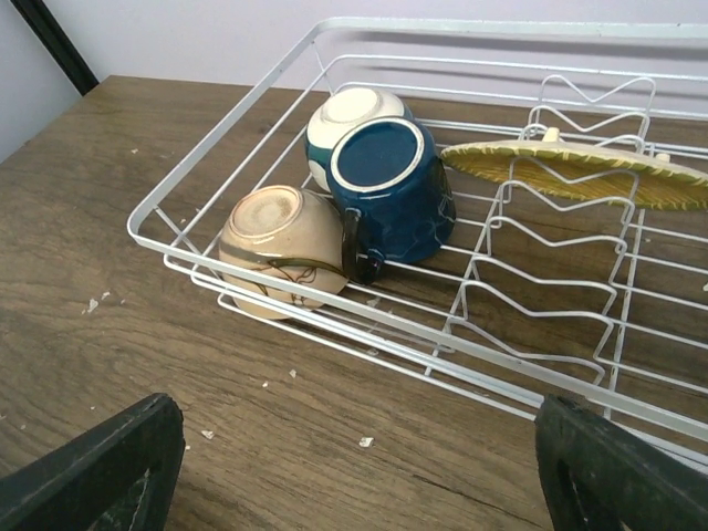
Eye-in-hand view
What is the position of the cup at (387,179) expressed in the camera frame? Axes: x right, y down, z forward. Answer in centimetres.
(2.5, -5.9, 29.8)

